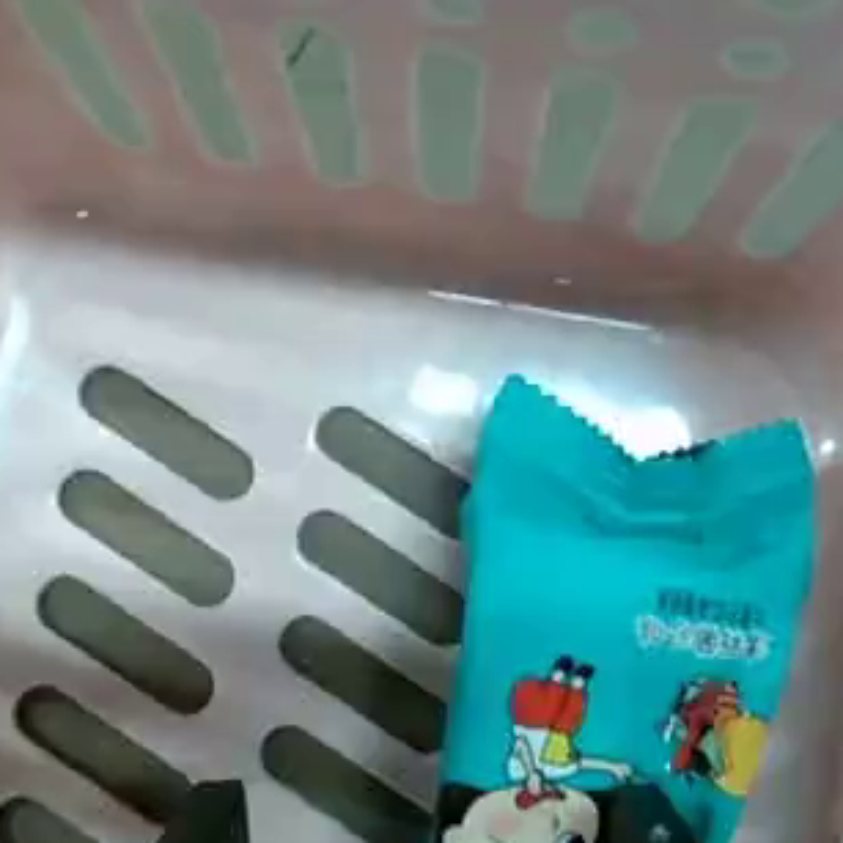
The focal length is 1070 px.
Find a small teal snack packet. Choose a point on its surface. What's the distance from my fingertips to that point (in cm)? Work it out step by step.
Where the fingertips would meet: pixel (440, 816), depth ~ 15.6 cm
Small teal snack packet: pixel (638, 583), depth ~ 14.8 cm
Ahead = object depth - fingertip depth = 14.8 - 15.6 = -0.8 cm
Right of the fingertips ~ 2.8 cm
Down from the fingertips ~ -3.5 cm
Total distance = sqrt(ahead**2 + right**2 + down**2) = sqrt((-0.8)**2 + 2.8**2 + (-3.5)**2) = 4.6 cm
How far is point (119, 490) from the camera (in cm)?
18.0
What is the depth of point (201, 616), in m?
0.179
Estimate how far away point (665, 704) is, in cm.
14.6
